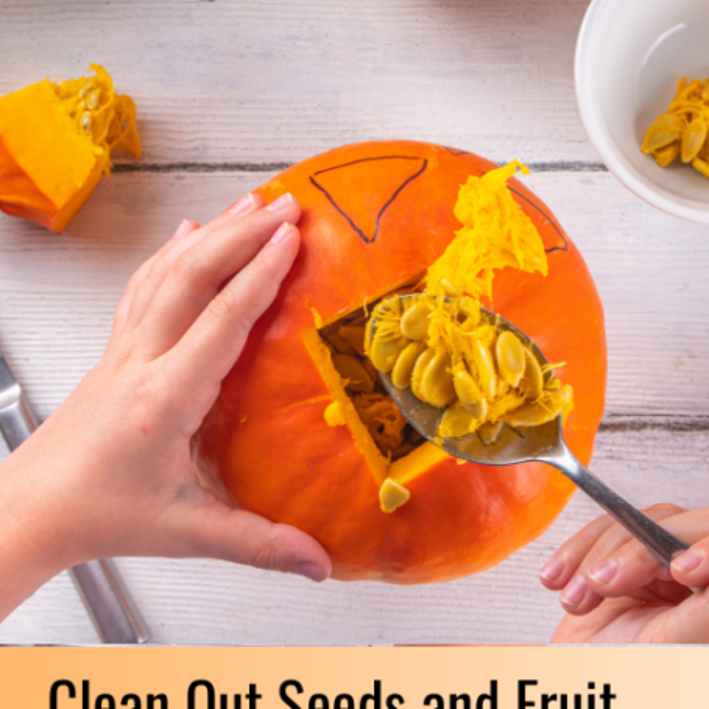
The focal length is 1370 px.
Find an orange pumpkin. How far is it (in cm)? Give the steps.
Position in the image: (324, 429)
Endpoints: (382, 578), (404, 142)
Size in the image = sqrt((404 - 382)**2 + (578 - 142)**2) = 437 px
True size ~ 16.0 cm
Depth = focal length * true size / size in the image = 1370 * 16.0 / 437 = 50.2 cm
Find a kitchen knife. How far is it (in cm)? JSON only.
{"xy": [7, 410], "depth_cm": 61.0}
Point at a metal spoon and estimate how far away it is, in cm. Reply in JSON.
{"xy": [577, 471], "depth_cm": 47.2}
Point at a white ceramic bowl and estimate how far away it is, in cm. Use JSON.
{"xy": [681, 41], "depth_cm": 59.5}
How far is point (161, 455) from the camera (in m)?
0.509
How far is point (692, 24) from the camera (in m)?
0.593
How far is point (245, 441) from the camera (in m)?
0.502
